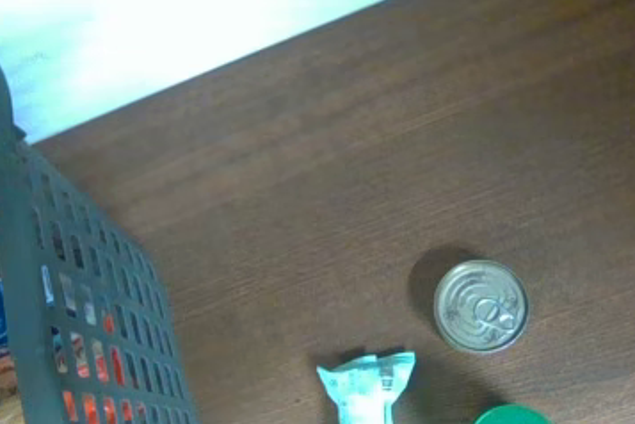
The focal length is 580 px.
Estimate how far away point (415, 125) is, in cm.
54.7
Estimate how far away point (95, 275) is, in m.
0.366
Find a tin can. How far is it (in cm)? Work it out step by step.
Pixel: (481, 296)
Edge pixels: (434, 306), (527, 306)
Apparent span = 527 - 434 = 93 px
Actual span ≈ 7.3 cm
Distance = focal length * actual span / apparent span = 580 * 7.3 / 93 = 45.5 cm
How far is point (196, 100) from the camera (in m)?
0.590
